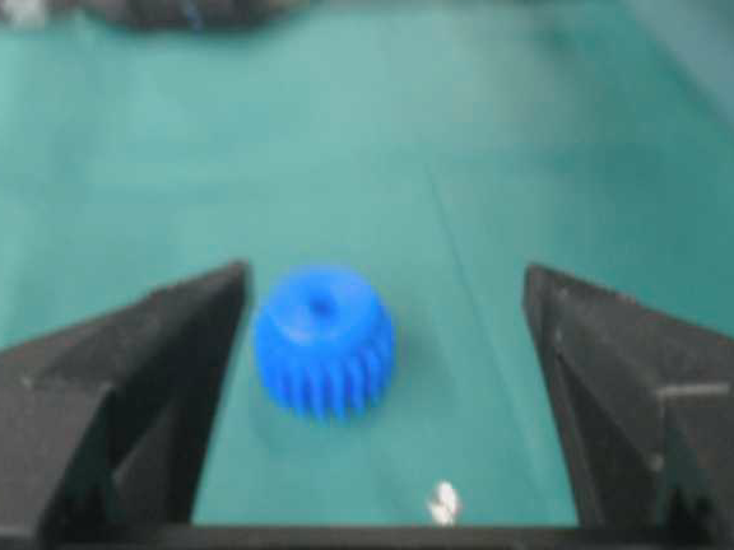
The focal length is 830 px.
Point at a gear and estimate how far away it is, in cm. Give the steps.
Pixel: (324, 341)
Edge pixels: (324, 267), (324, 419)
Span in pixels = 419 − 267 = 152 px
Physical span ≈ 7.0 cm
Distance = focal length × physical span / span in pixels = 830 × 7.0 / 152 = 38.2 cm
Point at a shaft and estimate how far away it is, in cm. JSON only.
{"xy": [445, 499], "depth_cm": 30.5}
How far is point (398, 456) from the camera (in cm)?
36.4
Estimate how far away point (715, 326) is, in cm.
42.3
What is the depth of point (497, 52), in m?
0.634
